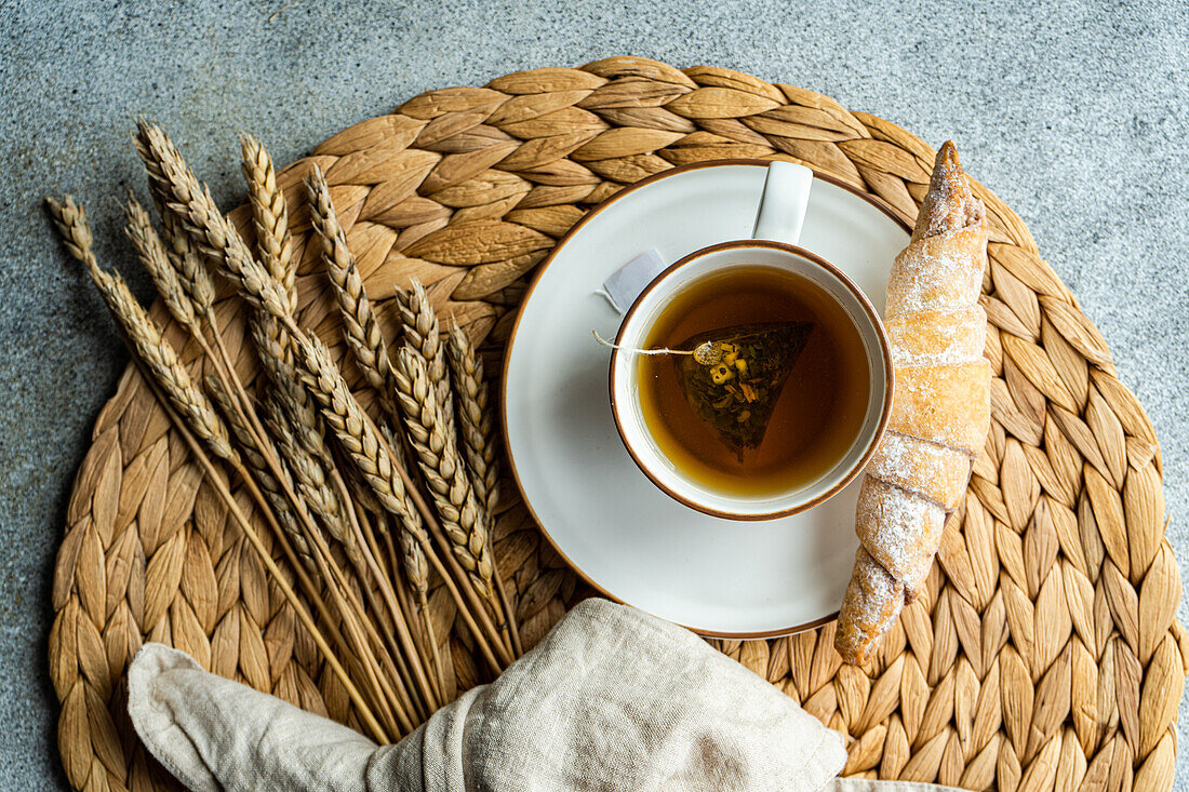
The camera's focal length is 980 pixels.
To grasp the pyramid tea bag, what opening width is needed (cm)? Roughly is fine. Number only. 4
What would you say the width of the white saucer is (cm)? Roughly is fine. Number only. 15
What depth would a depth sensor at the camera report for the white saucer (cm)? Roughly is fine. Number only. 33
Do you know how wide the white teacup is (cm)? Roughly is fine. Number only. 9
Give me the longest visible dimension of the powdered sugar croissant. (Unit: cm) Roughly is fine. Number only. 17
